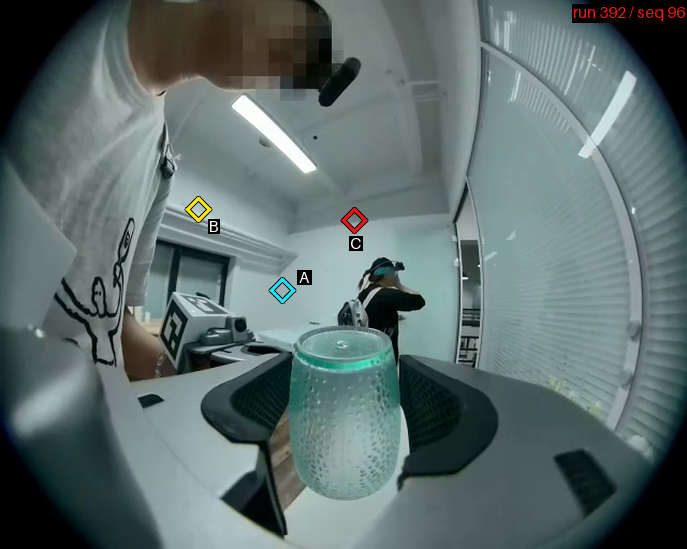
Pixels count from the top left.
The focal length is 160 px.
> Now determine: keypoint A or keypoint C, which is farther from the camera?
Keypoint A.
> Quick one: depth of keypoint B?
1.81 meters.
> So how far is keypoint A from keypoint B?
2.04 meters.
